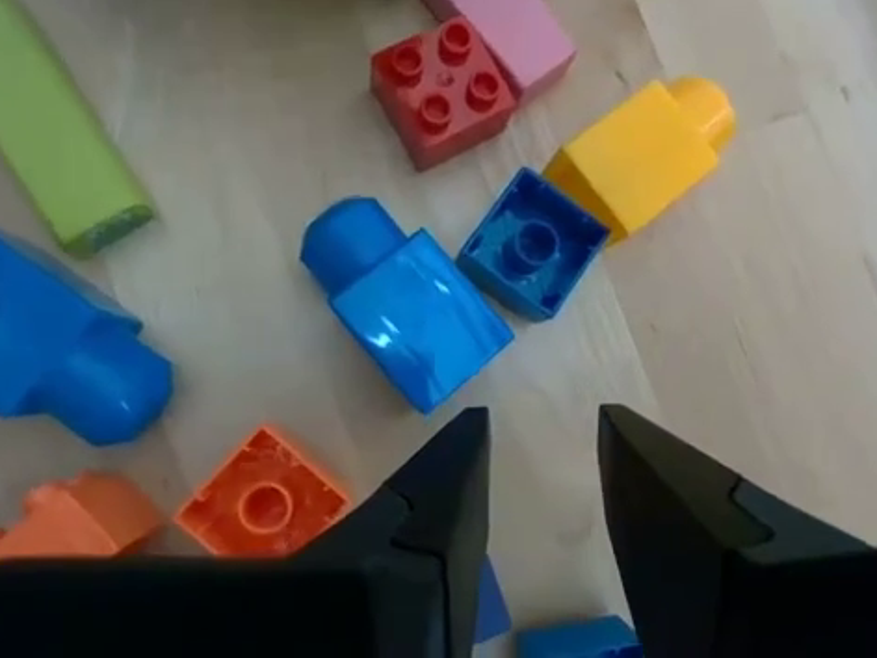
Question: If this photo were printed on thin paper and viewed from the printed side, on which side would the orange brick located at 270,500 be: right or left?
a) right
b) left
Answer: b) left

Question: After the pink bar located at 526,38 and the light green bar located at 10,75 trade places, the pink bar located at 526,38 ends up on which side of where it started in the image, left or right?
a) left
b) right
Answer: a) left

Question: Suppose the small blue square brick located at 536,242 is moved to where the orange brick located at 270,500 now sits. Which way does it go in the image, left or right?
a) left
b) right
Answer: a) left

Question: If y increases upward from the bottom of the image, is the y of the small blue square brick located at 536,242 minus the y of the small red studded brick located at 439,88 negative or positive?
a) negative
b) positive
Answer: a) negative

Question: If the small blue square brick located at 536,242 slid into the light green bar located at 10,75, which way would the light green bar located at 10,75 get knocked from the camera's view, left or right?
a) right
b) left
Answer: b) left

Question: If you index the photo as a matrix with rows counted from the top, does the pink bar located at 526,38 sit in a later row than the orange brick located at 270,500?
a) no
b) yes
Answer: a) no

